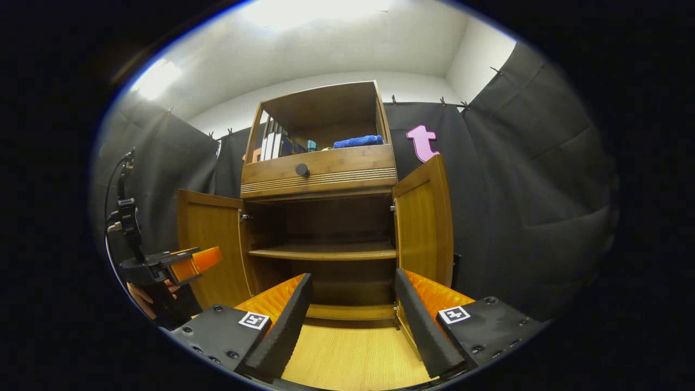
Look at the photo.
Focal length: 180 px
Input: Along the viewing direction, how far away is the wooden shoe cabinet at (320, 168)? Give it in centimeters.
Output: The depth is 56.5 centimeters.
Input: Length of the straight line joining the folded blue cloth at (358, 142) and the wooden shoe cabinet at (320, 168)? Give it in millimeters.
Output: Roughly 179 millimeters in a straight line.
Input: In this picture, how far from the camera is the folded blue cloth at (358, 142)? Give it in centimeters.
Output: It's about 59.8 centimeters away.
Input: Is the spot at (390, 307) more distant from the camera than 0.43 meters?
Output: yes
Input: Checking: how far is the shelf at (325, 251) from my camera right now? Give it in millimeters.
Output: It's about 619 millimeters away.
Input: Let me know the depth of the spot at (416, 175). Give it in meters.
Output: 0.320 meters, roughly.
